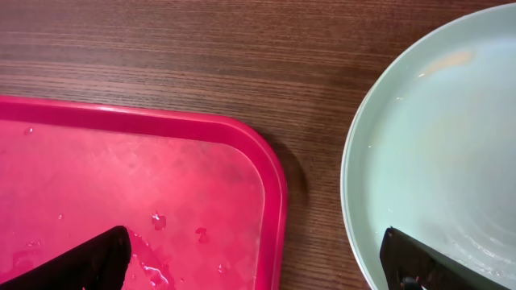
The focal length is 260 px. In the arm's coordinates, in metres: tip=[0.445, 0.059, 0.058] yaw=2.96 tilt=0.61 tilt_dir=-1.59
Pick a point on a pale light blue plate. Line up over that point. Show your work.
Pale light blue plate: at (436, 138)
Going straight down, the gripper lands at: (267, 220)
Error right in the image ≈ 0.097 m
Error up in the image ≈ 0.046 m
Image right, in the arm's axes = (cos(yaw), sin(yaw)) = (cos(2.96), sin(2.96)) = (-0.984, 0.181)
Image up, in the arm's axes = (-sin(yaw), cos(yaw)) = (-0.181, -0.984)
Move = error right × image right + error up × image up = 0.097 × (-0.984, 0.181) + 0.046 × (-0.181, -0.984) = (-0.104, -0.028) m
Target = tip + move = (0.445, 0.059) + (-0.104, -0.028) = (0.341, 0.031) m
Distance to move = √((-0.104)² + (-0.028)²) = 0.108 m
Lined up before moving (within 0.02 m)? 0.108 ≥ 0.02, so no
